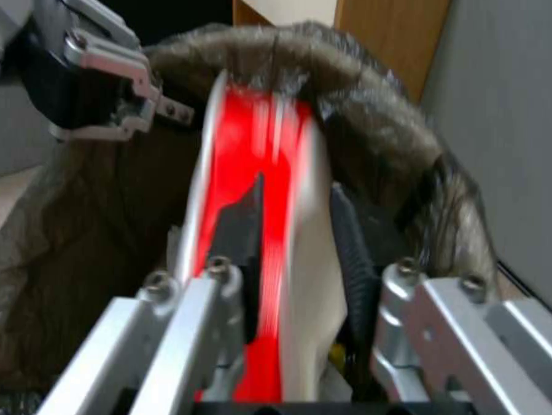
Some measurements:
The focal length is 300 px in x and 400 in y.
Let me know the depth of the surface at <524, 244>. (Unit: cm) about 61.4 cm
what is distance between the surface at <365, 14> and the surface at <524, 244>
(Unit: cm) about 49.1 cm
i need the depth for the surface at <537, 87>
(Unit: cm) about 53.5 cm
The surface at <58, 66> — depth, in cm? about 15.6 cm
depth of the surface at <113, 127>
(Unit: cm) about 19.0 cm
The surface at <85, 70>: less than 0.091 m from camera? no
